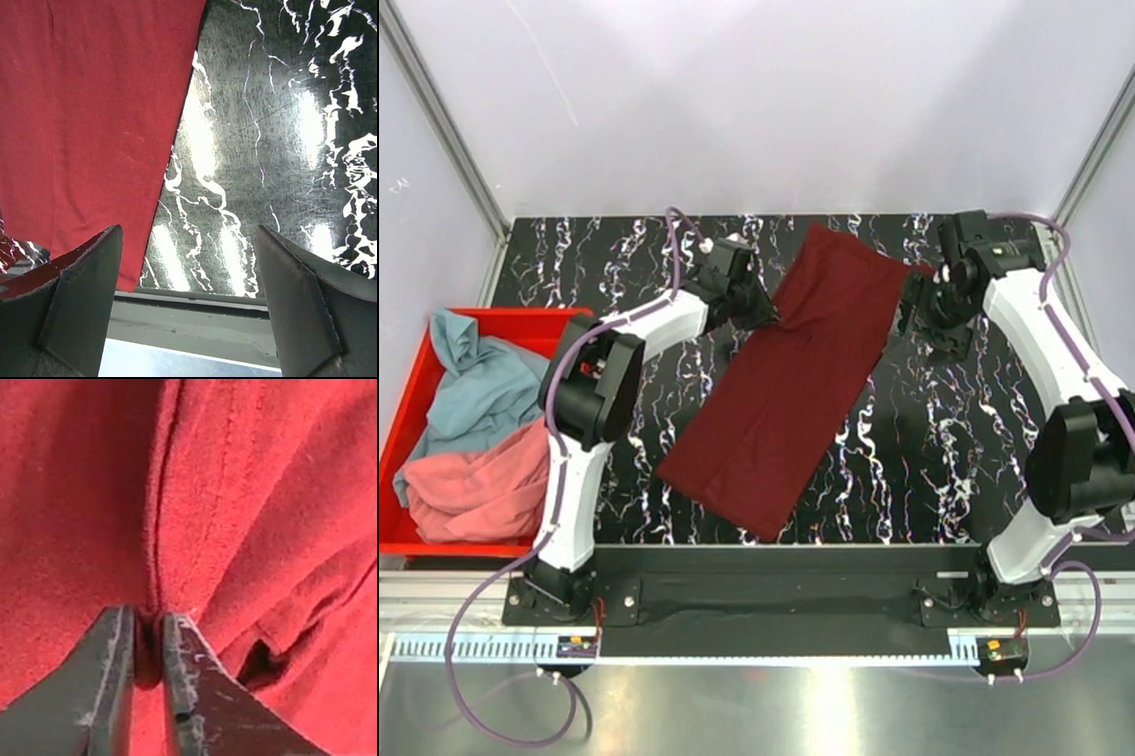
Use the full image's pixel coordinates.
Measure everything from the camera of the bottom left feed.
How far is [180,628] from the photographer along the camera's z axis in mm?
136

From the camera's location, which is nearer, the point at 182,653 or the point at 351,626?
the point at 182,653

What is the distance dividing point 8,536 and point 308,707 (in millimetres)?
118

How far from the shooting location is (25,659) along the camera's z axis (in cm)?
17.0

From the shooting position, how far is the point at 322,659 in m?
0.23

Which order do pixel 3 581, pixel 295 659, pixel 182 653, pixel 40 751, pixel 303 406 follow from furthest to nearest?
1. pixel 295 659
2. pixel 303 406
3. pixel 3 581
4. pixel 182 653
5. pixel 40 751

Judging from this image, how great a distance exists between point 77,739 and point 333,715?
173 mm

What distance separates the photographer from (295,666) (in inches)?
8.53

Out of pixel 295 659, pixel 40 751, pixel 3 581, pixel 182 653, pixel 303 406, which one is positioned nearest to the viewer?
pixel 40 751

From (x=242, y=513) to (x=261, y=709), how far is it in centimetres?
9.5

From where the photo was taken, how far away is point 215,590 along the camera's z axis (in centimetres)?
19.1

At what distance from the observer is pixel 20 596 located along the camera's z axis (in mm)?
165

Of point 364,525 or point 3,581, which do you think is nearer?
point 3,581

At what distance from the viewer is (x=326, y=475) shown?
205 mm

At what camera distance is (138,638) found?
15.7 centimetres

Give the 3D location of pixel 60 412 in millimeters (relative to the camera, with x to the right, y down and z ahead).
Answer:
(-28, -33, 159)

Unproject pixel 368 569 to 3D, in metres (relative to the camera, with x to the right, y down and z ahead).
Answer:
(0.055, 0.000, 0.230)

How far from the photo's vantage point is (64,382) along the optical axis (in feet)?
0.52

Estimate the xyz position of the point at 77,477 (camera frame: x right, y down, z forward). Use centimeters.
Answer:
(-2.5, -2.0, 16.4)

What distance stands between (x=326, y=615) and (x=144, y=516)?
0.07 m

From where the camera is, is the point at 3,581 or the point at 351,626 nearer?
the point at 3,581

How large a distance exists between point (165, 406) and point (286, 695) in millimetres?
100

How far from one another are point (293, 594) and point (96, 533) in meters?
0.07
